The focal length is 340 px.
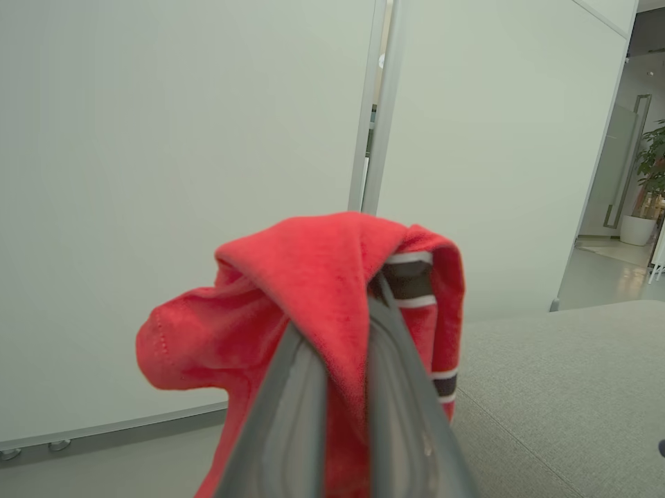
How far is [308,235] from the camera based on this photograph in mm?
82

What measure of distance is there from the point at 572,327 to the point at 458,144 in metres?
0.526

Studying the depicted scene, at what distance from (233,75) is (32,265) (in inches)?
18.79

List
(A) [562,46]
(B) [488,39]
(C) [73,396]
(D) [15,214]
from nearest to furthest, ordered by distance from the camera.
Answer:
1. (D) [15,214]
2. (C) [73,396]
3. (B) [488,39]
4. (A) [562,46]

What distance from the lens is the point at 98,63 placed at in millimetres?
517

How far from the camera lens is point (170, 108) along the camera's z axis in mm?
582

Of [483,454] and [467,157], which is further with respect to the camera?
[467,157]

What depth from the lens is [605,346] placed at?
2.132ft

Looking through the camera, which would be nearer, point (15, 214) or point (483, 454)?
point (483, 454)

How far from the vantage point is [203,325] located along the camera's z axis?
0.107m

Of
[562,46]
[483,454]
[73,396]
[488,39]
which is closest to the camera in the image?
[483,454]

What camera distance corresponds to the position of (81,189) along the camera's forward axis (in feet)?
1.833

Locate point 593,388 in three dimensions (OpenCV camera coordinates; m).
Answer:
(0.410, 0.219, 0.521)

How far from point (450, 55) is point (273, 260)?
0.938 metres

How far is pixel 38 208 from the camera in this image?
538mm

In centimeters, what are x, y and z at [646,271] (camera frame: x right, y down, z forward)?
(302.9, 22.0, 314.9)

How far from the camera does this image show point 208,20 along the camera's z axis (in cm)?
56.7

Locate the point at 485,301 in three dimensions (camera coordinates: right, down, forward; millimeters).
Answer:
(529, 181, 1166)

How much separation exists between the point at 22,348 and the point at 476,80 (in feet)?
3.804

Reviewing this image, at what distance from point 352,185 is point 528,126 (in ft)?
2.108

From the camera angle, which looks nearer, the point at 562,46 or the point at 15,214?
the point at 15,214

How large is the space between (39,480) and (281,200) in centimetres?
72.2

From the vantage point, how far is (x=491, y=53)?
2.873ft
